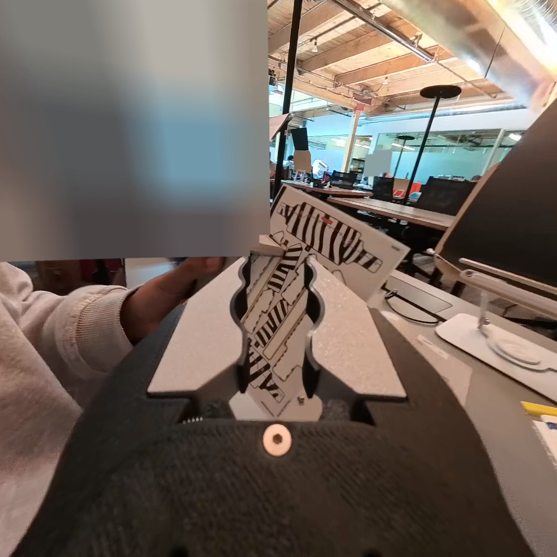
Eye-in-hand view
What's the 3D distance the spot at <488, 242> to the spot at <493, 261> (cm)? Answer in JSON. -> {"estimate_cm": 3.4}
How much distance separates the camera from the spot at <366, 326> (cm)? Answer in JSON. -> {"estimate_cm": 8.3}
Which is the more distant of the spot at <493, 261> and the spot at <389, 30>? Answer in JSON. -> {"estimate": "spot at <389, 30>"}
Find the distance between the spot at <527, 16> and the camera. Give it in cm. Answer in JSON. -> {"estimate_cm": 246.1}
